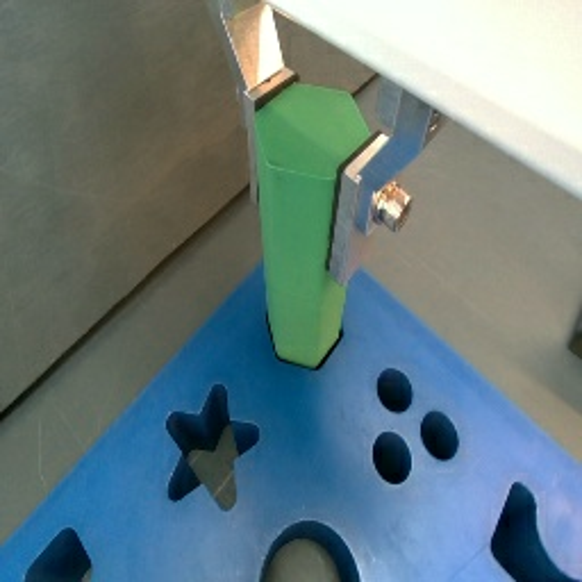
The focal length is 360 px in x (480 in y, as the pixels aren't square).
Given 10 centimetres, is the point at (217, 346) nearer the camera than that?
no

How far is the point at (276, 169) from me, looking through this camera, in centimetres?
Around 11.8 centimetres.

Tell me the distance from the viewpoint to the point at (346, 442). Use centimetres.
It's about 17.4 centimetres away.

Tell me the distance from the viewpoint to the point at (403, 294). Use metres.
Approximately 0.272 metres.

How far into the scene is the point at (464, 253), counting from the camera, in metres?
About 0.291 metres from the camera.

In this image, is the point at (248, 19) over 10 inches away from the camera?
no

